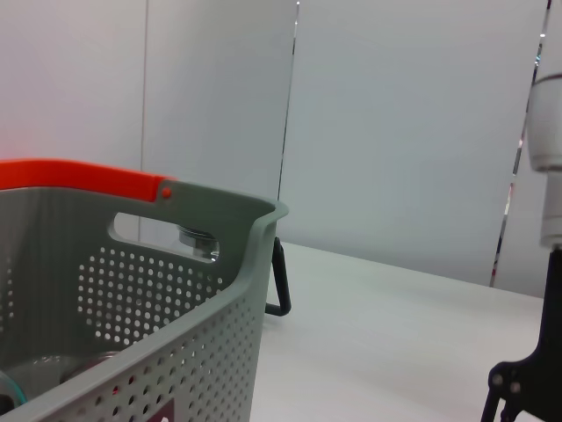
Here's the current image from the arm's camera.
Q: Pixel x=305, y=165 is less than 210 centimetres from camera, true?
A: Yes
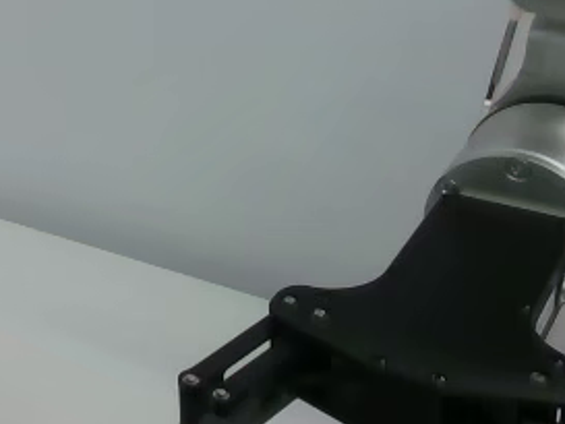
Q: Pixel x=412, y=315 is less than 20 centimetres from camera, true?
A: No
